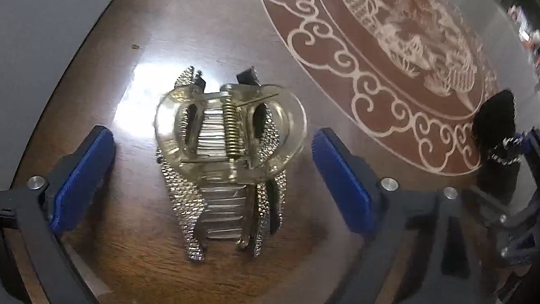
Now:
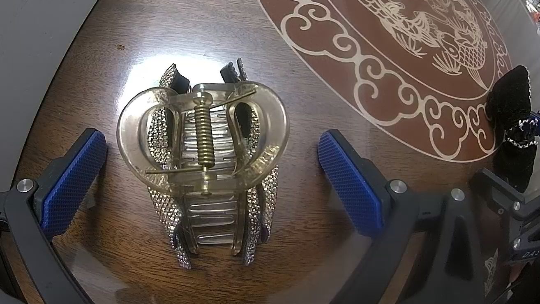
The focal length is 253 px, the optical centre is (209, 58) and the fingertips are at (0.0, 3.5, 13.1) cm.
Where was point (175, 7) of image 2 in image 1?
[189, 14]
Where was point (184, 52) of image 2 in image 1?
[198, 56]
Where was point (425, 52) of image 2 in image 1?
[417, 72]
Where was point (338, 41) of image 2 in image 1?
[339, 57]
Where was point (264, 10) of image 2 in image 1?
[272, 23]
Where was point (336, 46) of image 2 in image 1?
[337, 61]
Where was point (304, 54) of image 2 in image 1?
[308, 67]
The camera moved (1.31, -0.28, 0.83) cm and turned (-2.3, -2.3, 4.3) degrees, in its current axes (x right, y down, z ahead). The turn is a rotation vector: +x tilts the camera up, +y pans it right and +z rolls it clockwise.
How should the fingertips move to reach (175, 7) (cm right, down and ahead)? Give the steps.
In image 1: (189, 14)
Lens distortion: small
With the camera's turn undone = (189, 14) rotated by (2.3, 2.3, -4.3) degrees = (195, 5)
Disparity in x = 195 - 175 = 20 px
Pixels from centre = 195 - 209 = -14 px
Depth = (focal length × move right - pixels from centre × move ahead) / disparity = (253 × 1.31 - (-14) × 0.83) / 20 = (331.43 - (-11.62)) / 20 = 343.05 / 20 = 17.2 cm
Right of the camera = (x - centre x) × depth / focal length = (175 - 209) × 17.2 / 253 = -2.3 cm
Down from the camera = (y - centre y) × depth / focal length = (7 - 58) × 17.2 / 253 = -3.5 cm
From the fingertips = (right, down, depth) - fingertips = (-2.3, -3.5, 17.2) - (0.0, 3.5, 13.1) = (-2.3, -7.0, 4.1) cm
Between the fingers? no
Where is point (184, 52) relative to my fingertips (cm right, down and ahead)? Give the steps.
In image 1: (198, 56)
Lens distortion: small
With the camera's turn undone = (198, 56) rotated by (2.3, 2.3, -4.3) degrees = (208, 46)
Disparity in x = 208 - 184 = 24 px
Pixels from centre = 208 - 209 = -1 px
Depth = (focal length × move right - pixels from centre × move ahead) / disparity = (253 × 1.31 - (-1) × 0.83) / 24 = (331.43 - (-0.83)) / 24 = 332.26 / 24 = 13.8 cm
Right of the camera = (x - centre x) × depth / focal length = (184 - 209) × 13.8 / 253 = -1.4 cm
Down from the camera = (y - centre y) × depth / focal length = (52 - 58) × 13.8 / 253 = -0.3 cm
From the fingertips = (right, down, depth) - fingertips = (-1.4, -0.3, 13.8) - (0.0, 3.5, 13.1) = (-1.4, -3.8, 0.7) cm
Between the fingers? no
